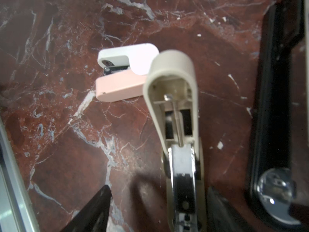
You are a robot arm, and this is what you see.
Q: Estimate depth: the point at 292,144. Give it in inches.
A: 2.7
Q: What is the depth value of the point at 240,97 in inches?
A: 4.1
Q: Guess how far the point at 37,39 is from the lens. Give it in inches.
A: 8.0
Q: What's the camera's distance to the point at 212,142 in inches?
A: 4.1
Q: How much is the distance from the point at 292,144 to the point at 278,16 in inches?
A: 3.6
